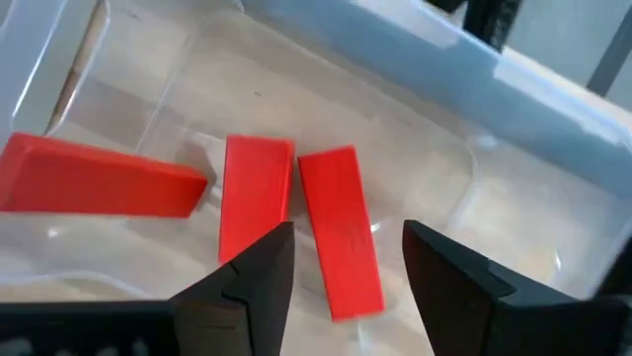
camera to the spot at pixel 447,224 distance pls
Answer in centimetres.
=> 19 centimetres or so.
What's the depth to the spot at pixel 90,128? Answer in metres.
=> Estimated at 0.18 metres.
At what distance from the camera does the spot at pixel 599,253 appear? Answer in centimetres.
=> I'd say 20 centimetres.
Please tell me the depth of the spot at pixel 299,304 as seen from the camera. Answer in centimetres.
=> Approximately 20 centimetres.
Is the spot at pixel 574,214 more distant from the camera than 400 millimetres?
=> No.
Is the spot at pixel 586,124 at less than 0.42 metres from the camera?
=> Yes.
